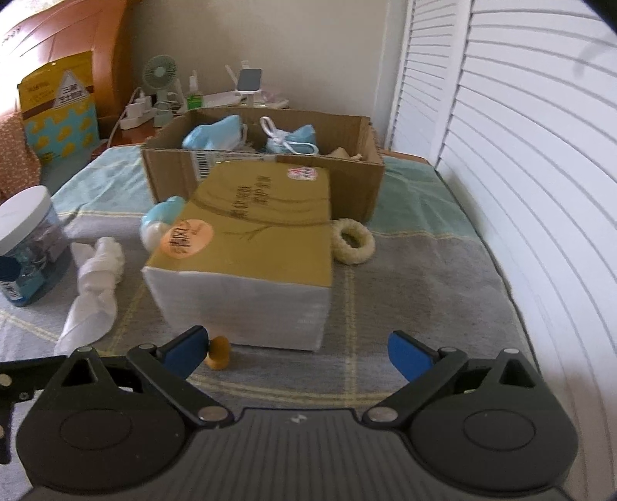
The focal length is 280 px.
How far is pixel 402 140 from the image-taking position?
28.14 inches

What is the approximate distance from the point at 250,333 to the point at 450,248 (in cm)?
19.2

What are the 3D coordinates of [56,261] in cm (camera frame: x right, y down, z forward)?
(-24.0, -0.3, 20.9)

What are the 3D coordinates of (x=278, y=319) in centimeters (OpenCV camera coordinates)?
(-1.1, 2.8, 14.5)

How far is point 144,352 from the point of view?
0.258 feet

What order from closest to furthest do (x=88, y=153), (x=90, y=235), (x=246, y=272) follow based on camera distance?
(x=246, y=272) < (x=90, y=235) < (x=88, y=153)

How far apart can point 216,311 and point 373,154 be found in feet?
0.68

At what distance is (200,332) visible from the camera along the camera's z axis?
0.12m

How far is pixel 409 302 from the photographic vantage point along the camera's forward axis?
7.56 inches

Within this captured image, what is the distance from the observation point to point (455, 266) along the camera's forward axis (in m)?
0.22

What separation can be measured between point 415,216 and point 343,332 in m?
0.16

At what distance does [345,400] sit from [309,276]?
7.5 centimetres

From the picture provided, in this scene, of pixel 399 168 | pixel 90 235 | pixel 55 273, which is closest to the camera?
pixel 55 273

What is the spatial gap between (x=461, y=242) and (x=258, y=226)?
0.656 feet

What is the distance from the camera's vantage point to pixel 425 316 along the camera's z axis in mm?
183

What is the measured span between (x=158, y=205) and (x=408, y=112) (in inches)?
28.07

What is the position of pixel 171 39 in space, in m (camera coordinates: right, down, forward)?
(-0.429, -0.753, 0.668)

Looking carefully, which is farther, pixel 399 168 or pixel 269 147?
pixel 399 168

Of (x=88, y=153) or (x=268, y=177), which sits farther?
(x=88, y=153)

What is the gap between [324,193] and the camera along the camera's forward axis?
0.614 feet

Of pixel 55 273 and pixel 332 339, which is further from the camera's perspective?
pixel 55 273

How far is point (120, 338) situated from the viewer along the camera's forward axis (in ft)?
0.54

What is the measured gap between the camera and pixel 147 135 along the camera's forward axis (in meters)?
0.62
